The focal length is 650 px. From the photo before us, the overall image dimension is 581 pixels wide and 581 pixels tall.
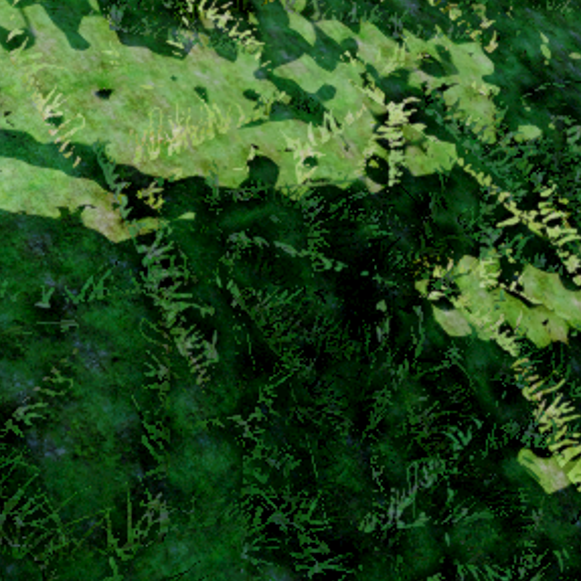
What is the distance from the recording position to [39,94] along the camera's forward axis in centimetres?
439

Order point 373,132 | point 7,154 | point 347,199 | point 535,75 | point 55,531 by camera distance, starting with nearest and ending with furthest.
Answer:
point 55,531 < point 7,154 < point 347,199 < point 373,132 < point 535,75

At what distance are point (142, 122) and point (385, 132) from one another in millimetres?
2086

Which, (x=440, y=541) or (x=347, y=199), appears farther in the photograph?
(x=347, y=199)

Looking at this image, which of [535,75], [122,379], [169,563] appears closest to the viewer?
[169,563]

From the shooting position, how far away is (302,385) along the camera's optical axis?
428cm

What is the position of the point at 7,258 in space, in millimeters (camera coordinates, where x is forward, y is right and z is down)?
(3910, -1714, -207)

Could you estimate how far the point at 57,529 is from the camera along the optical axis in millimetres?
3312

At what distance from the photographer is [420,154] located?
5551 millimetres

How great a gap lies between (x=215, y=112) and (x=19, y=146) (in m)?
1.47

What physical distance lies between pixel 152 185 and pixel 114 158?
0.32m

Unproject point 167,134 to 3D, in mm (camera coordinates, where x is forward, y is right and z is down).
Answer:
(4577, -883, -1126)

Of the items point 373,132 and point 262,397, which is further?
point 373,132

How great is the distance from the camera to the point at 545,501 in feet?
15.1

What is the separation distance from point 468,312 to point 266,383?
1800mm

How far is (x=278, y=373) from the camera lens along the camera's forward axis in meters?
4.20

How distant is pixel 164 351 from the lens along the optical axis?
4.03 m

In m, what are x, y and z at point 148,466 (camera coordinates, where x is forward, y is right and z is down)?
(3.73, -0.80, 0.99)

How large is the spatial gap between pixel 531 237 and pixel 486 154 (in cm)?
82

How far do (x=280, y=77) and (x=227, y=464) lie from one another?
3166 millimetres

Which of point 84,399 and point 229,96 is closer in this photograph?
point 84,399

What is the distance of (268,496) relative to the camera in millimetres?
3905

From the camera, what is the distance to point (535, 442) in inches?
186
